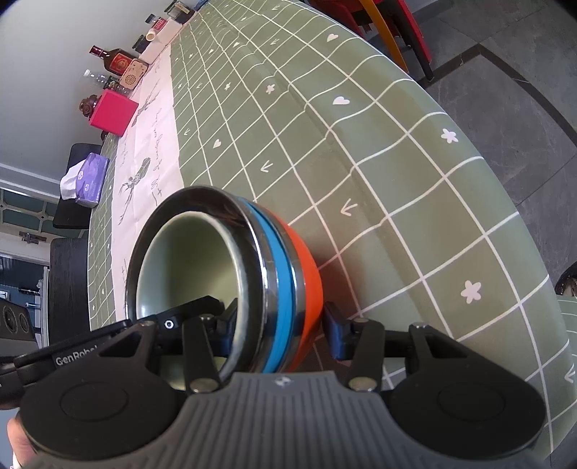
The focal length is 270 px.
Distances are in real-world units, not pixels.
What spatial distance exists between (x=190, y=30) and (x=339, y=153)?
75.7cm

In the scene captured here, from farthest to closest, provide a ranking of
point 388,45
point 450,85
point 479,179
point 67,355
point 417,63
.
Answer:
point 417,63 → point 450,85 → point 388,45 → point 479,179 → point 67,355

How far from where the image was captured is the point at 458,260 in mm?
144

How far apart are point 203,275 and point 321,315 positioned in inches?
3.08

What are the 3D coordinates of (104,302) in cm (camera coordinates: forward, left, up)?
(49.9, 40.5, -13.3)

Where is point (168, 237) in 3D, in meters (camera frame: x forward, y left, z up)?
(0.147, 0.067, 0.003)

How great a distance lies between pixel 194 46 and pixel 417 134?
611mm

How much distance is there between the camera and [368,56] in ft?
0.698

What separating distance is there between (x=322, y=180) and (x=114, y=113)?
0.749 m

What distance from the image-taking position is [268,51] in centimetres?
31.1

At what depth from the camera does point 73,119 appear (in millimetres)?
832

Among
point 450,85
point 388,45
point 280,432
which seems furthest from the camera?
point 450,85

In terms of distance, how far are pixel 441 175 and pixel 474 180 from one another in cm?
2.5

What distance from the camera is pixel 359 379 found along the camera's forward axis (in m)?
0.059

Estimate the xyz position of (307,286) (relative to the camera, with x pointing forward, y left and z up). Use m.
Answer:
(0.120, -0.010, -0.019)

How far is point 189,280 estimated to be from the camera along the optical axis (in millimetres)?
162

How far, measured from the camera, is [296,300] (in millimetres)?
113

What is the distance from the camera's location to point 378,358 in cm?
6.9

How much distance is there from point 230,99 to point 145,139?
0.960ft

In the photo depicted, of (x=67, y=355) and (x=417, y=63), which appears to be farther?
(x=417, y=63)

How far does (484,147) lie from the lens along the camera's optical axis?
727 mm

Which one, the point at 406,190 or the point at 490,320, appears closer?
the point at 490,320

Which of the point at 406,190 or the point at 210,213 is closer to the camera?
the point at 210,213
